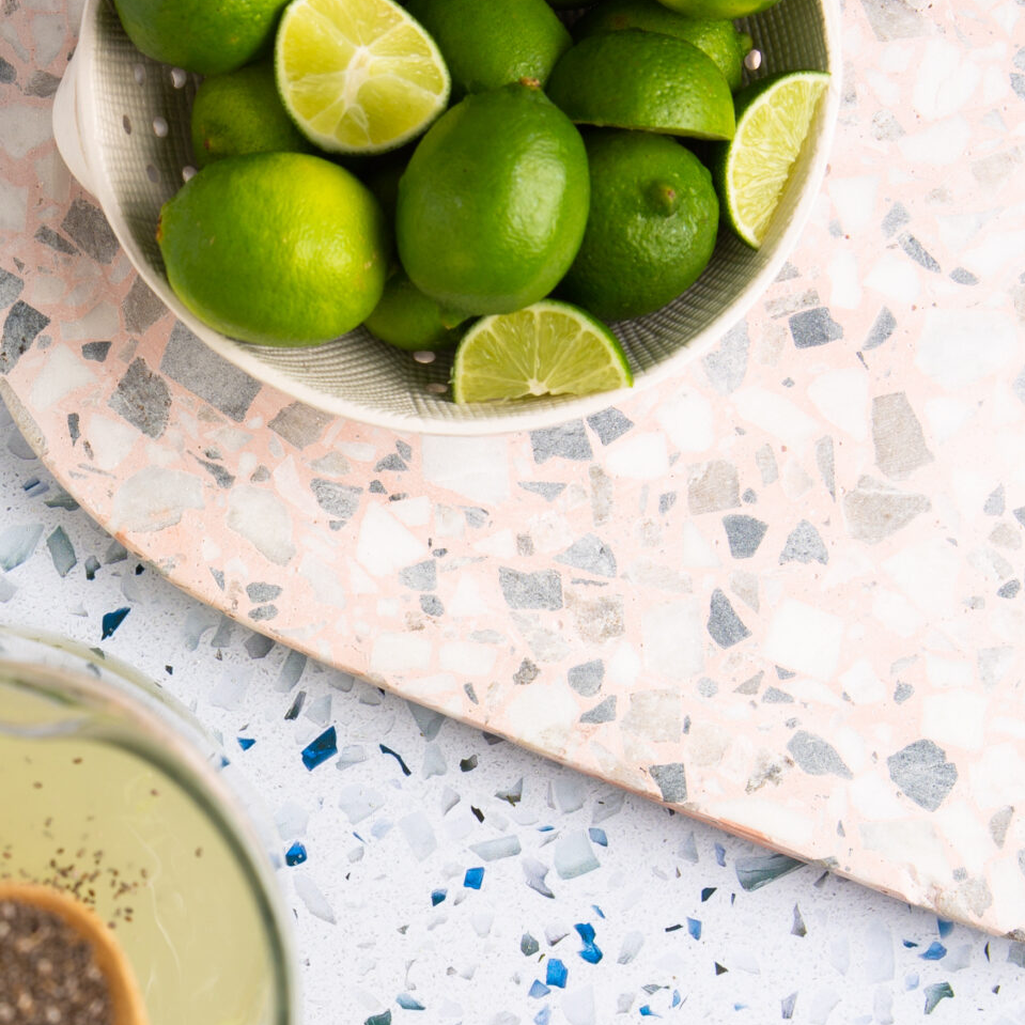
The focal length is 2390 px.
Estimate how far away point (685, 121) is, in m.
0.562
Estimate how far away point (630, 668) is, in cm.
63.5
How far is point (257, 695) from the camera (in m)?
0.638
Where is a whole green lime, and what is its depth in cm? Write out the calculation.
Location: (494, 204)
Edges: (452, 319), (531, 89)
Size in the image = sqrt((531 - 452)^2 + (319 - 89)^2) = 243 px
Physical size ≈ 5.4 cm
Distance from the camera = focal length * physical size / size in the image = 2390 * 5.4 / 243 = 53.1 cm
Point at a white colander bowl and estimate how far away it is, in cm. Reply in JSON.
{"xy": [154, 101], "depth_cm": 60.2}
